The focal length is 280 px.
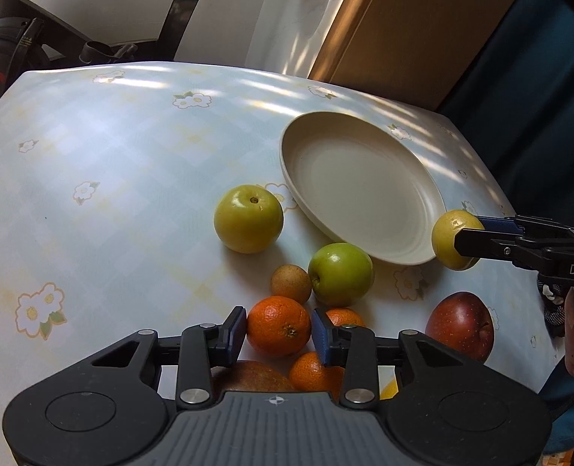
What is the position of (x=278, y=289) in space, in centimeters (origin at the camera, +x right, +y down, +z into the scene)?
(-0.6, 3.7, 17.8)

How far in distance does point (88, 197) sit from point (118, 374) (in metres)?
0.180

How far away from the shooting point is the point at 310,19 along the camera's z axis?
1.596ft

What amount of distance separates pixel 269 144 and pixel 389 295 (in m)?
0.186

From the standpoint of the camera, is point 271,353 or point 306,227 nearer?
point 271,353

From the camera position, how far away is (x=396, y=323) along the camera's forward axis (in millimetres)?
215

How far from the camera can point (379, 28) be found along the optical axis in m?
0.365

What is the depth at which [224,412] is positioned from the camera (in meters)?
0.052

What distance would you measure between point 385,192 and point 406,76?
35.5 centimetres

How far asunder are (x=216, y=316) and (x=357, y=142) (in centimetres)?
25.7

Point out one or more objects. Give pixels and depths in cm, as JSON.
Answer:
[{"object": "small brown fruit", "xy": [291, 283], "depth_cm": 17.7}, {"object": "yellow-green apple", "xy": [249, 218], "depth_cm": 17.4}, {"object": "red apple", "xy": [460, 325], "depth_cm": 17.2}, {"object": "green apple", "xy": [340, 275], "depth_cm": 17.4}, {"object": "orange", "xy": [279, 327], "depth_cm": 14.0}, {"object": "reddish fruit", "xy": [252, 376], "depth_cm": 11.1}]

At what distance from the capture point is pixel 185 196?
0.212 m

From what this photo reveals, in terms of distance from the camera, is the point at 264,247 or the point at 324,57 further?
the point at 324,57

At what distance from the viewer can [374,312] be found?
214 millimetres

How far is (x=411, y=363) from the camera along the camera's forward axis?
0.233 ft

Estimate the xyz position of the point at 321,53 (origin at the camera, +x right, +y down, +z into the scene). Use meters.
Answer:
(0.068, -0.344, 0.452)

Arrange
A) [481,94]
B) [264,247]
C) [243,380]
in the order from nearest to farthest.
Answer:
[243,380]
[264,247]
[481,94]

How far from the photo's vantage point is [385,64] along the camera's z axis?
439mm
